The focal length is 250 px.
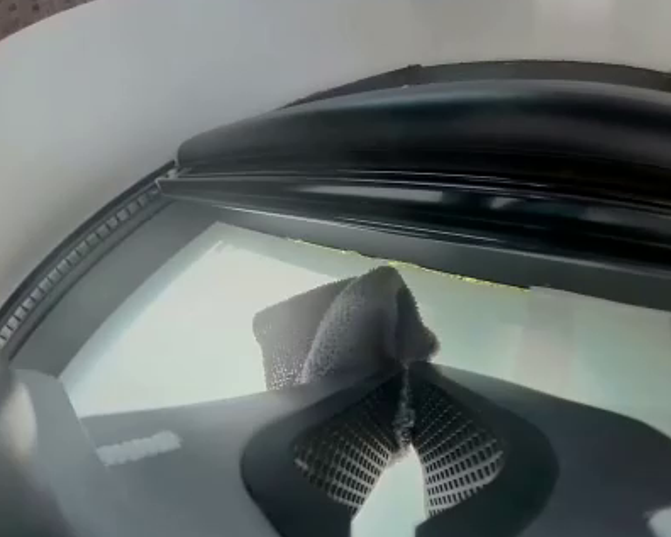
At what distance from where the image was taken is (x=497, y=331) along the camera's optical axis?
0.414 ft

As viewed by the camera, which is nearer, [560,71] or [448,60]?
[560,71]

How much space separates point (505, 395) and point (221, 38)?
1.885 ft

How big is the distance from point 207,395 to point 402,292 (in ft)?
0.520

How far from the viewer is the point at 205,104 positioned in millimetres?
375

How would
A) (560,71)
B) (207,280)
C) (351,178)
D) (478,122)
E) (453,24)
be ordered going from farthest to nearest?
1. (453,24)
2. (560,71)
3. (207,280)
4. (351,178)
5. (478,122)

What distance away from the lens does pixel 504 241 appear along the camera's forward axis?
83mm

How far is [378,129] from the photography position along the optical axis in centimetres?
12.4

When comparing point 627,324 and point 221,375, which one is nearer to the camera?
point 627,324

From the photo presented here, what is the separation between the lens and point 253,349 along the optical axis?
19.0 centimetres

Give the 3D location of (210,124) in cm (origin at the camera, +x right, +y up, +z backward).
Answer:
(-22.0, 23.1, -39.4)

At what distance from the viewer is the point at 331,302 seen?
0.409 feet

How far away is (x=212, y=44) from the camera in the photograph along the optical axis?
1.118 ft

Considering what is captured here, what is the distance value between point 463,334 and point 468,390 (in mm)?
68

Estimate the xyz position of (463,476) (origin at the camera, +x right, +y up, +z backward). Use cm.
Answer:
(3.8, -7.3, -6.8)

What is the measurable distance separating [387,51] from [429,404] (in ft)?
2.993

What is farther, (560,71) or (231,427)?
(560,71)

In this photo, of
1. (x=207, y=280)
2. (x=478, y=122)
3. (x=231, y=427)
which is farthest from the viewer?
(x=207, y=280)

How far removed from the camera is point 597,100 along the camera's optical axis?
57 millimetres

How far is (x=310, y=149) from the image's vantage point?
0.523 ft

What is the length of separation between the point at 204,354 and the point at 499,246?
8.68 inches

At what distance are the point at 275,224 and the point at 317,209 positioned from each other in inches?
4.82

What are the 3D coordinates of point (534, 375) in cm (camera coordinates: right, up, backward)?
(9.8, -5.9, -10.1)
